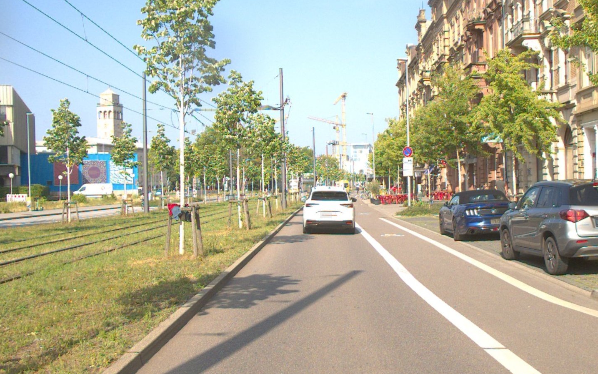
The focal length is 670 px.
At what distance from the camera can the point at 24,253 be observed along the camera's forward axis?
56.6 ft

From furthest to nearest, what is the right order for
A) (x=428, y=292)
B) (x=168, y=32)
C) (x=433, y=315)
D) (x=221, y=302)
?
(x=168, y=32) → (x=428, y=292) → (x=221, y=302) → (x=433, y=315)

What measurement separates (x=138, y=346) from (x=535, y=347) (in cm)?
385

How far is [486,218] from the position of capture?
1850cm

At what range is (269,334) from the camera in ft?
23.6

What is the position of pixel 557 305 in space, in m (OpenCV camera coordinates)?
(3.46, 1.51, 8.85)

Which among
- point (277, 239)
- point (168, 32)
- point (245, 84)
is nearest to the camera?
point (168, 32)

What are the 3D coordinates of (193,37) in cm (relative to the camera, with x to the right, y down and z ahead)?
(-226, -306, 1459)

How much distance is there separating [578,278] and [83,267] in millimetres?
8968

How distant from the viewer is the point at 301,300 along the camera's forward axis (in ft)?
30.3

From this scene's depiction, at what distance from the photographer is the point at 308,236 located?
20.2 m

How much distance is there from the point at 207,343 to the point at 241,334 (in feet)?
1.57

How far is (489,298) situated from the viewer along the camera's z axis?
9412mm

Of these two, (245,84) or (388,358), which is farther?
(245,84)

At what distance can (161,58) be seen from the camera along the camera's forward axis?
46.3 ft

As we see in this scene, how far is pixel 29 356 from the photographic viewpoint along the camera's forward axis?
6171 millimetres

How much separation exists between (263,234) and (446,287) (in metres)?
9.97

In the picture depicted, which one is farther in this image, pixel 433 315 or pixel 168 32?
pixel 168 32

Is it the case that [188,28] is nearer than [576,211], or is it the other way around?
[576,211]

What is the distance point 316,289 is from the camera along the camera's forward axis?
1018 centimetres

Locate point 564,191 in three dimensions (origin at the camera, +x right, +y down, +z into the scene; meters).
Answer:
(4.69, 0.08, 11.71)

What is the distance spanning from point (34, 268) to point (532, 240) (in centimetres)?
960

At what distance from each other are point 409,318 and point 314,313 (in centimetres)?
118
